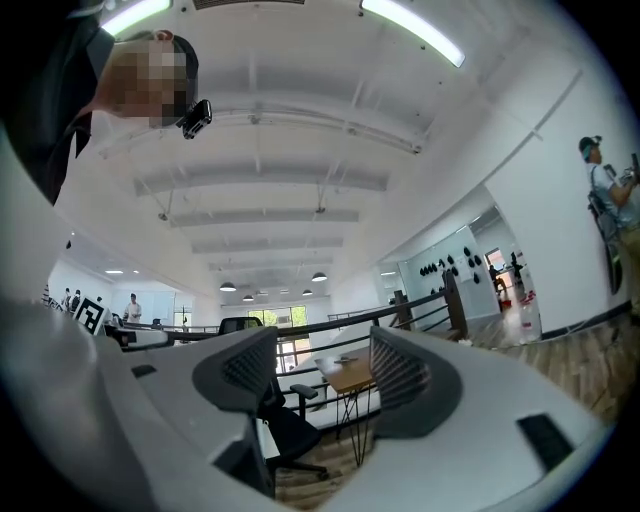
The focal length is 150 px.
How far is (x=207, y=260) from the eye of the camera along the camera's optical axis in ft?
16.258

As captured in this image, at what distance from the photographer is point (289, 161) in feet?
8.239

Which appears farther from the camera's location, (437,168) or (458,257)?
(458,257)

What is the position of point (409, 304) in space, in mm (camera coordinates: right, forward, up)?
(1073, 1612, -641)

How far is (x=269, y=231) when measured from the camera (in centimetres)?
443.0

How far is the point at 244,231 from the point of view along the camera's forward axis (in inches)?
165.46

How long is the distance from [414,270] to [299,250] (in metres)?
4.122

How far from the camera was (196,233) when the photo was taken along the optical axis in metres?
3.736

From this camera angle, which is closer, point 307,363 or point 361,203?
point 307,363

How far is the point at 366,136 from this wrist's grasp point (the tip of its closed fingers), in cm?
270.2

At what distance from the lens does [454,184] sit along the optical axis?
66.63 inches

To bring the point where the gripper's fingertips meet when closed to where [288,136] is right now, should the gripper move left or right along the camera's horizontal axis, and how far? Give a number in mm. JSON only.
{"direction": "left", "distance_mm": 503}

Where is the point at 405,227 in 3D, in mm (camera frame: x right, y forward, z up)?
(1709, 2785, 482)

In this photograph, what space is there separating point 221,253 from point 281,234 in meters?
2.220

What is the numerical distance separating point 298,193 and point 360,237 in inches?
92.70

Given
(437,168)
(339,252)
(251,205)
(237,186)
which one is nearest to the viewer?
(437,168)

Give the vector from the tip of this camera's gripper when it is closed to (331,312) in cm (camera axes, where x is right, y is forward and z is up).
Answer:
(50.4, 647.1, -273.3)

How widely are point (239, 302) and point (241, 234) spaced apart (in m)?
3.551

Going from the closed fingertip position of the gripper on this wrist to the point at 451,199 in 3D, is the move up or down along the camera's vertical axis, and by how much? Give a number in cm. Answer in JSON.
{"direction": "up", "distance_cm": 83.8}

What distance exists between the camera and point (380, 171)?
2935 millimetres

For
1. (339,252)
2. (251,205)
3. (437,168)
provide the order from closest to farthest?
1. (437,168)
2. (251,205)
3. (339,252)

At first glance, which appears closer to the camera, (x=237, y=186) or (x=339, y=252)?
(x=237, y=186)

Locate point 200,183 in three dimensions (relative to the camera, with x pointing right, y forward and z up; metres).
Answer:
(-2.287, 2.282, 1.296)

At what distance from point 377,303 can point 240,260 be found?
16.785ft

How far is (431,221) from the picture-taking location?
2.193m

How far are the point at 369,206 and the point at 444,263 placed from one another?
271.1cm

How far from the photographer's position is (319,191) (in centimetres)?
313.7
